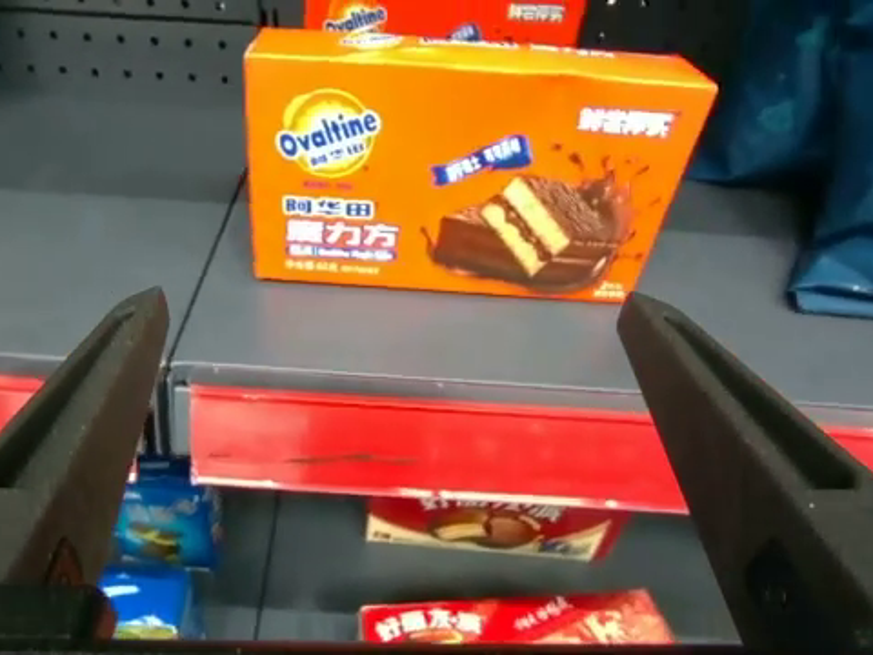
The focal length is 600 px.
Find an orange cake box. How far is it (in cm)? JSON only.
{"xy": [464, 164], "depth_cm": 24.1}
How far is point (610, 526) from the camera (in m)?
0.629
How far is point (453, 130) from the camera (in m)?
0.231
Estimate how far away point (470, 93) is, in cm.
22.2
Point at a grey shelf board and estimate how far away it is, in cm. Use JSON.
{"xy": [381, 342], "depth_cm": 25.3}
